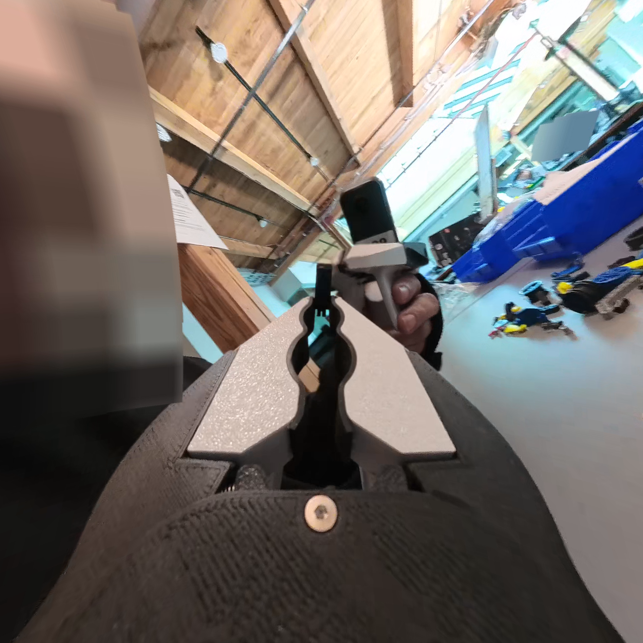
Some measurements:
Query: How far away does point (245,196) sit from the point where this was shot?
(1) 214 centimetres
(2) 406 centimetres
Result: (2) 406 centimetres
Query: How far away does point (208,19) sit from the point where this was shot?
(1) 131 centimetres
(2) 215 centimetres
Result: (2) 215 centimetres
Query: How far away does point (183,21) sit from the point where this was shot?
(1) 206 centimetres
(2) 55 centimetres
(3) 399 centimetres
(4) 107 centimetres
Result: (1) 206 centimetres
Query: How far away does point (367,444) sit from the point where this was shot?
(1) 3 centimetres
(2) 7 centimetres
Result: (2) 7 centimetres
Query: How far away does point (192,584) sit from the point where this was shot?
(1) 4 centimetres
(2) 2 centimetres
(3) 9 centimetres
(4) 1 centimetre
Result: (1) 4 centimetres
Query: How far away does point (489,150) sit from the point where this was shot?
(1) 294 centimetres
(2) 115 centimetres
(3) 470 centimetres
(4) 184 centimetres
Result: (2) 115 centimetres
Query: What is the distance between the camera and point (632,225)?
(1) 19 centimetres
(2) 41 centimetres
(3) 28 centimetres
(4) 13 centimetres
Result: (2) 41 centimetres
